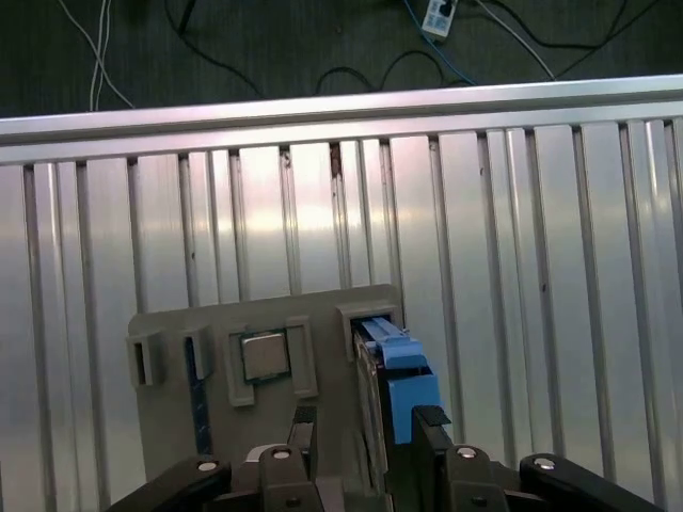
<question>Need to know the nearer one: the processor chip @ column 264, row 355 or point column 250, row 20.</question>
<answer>the processor chip @ column 264, row 355</answer>
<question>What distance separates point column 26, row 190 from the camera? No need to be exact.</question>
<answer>approximately 33 cm</answer>
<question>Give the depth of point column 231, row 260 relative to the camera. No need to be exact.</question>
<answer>approximately 33 cm</answer>
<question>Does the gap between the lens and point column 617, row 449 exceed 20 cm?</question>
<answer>yep</answer>
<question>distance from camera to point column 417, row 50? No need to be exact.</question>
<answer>approximately 120 cm</answer>
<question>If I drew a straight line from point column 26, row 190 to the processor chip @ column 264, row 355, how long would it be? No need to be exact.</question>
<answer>approximately 23 cm</answer>
